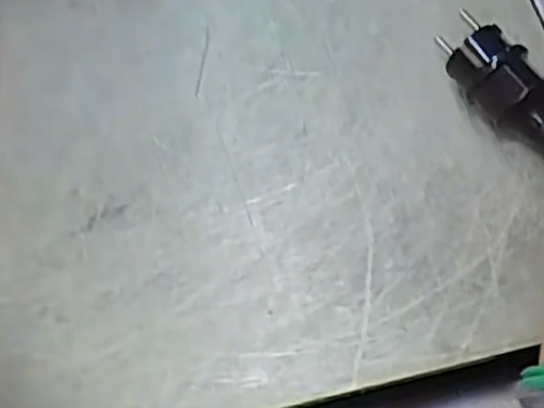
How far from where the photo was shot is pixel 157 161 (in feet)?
1.36

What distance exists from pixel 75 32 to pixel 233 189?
0.15 m

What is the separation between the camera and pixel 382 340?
0.36 m

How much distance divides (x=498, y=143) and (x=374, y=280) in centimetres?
9.8

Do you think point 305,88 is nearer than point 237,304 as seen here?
No

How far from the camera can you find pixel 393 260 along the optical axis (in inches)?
14.76

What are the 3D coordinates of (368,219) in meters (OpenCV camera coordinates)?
(0.049, 0.008, 0.385)

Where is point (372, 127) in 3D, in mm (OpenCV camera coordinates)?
(55, -41, 407)

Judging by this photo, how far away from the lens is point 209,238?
1.300 ft

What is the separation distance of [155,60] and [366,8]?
127mm

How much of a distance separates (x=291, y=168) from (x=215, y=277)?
2.73 inches

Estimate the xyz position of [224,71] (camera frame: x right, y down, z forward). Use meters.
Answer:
(-0.027, -0.076, 0.433)

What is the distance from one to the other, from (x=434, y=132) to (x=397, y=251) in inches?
2.73

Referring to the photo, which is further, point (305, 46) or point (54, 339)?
point (305, 46)

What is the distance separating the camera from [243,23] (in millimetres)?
442

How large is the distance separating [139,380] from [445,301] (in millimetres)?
149

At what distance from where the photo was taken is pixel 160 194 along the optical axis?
0.41 meters

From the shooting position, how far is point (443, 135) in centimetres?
39.7

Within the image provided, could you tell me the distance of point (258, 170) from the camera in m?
0.41

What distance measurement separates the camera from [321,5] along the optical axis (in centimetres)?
44.2

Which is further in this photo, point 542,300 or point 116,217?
point 116,217
